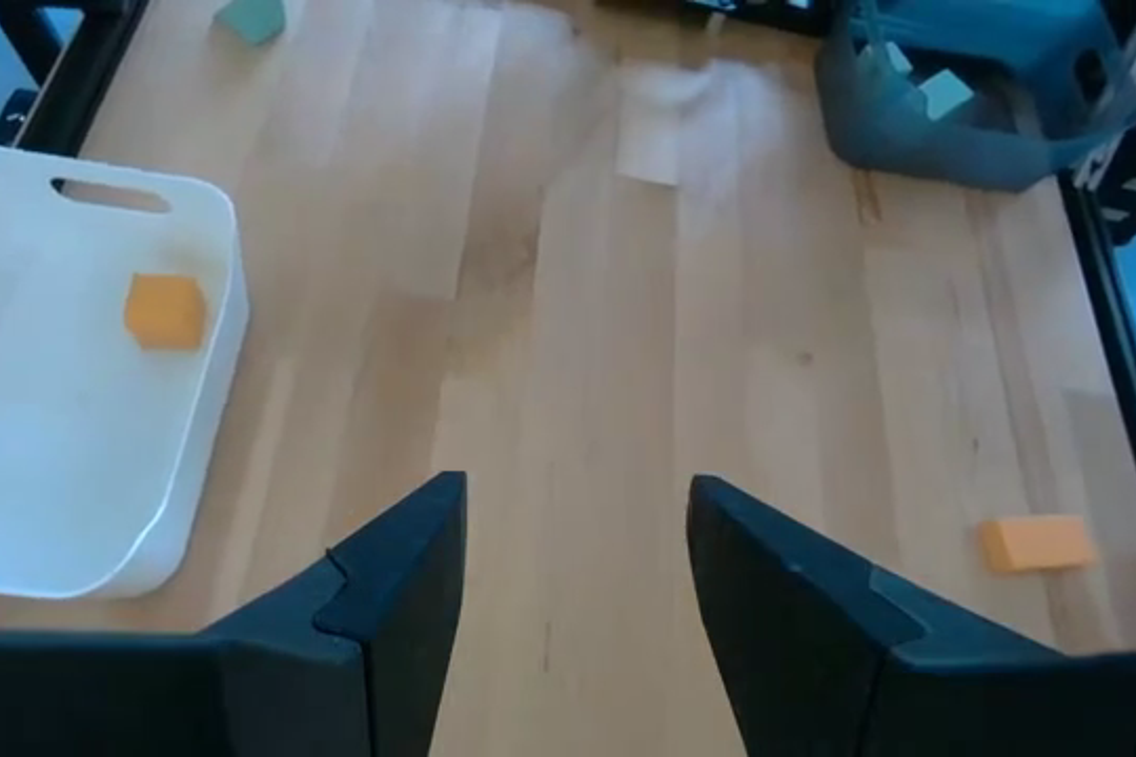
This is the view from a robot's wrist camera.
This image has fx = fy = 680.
(1) On the image's horizontal axis, does the dark bin @ column 975, row 95 fall left or right of the white bin @ column 17, row 379?
Solution: right
(2) To reach the white bin @ column 17, row 379, which way would the orange bar need to slide across the image, right or left?
Solution: left
(3) Assess: is the orange bar narrow enough for a finger spread of 7 cm? Answer yes or no.
Solution: yes
(4) compared to the white bin @ column 17, row 379, is the dark bin @ column 975, row 95 farther from or closer to the camera?
Solution: farther
(5) relative to the white bin @ column 17, row 379, is the dark bin @ column 975, row 95 down or up in the photo
Solution: up
